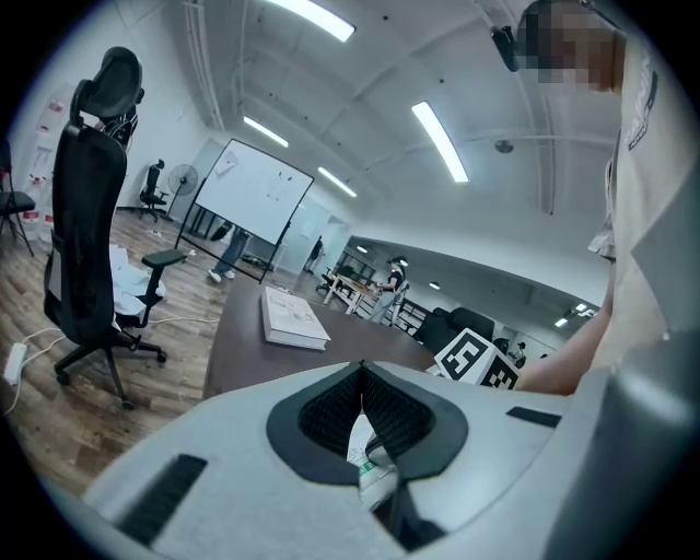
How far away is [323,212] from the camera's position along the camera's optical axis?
4.700 meters

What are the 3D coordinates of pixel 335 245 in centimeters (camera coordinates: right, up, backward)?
(-62.8, 109.6, -510.6)

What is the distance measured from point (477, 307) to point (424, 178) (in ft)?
14.354

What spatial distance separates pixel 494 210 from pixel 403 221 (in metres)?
2.239

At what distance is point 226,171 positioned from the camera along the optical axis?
55.21 inches

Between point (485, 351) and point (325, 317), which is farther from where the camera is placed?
point (325, 317)

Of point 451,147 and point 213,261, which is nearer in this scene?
point 451,147

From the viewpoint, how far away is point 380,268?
5499mm

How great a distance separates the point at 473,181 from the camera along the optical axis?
243.5 cm

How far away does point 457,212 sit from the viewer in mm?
3023

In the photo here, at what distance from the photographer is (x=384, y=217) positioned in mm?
4809

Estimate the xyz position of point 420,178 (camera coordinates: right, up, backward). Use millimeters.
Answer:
(1512, 2361, -3348)

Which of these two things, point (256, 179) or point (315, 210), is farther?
point (315, 210)

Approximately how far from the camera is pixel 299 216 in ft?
14.719

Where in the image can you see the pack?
(366, 453)

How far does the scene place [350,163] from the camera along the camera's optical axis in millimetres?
3986

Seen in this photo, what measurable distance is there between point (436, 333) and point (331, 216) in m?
4.492

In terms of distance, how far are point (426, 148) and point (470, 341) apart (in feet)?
11.870
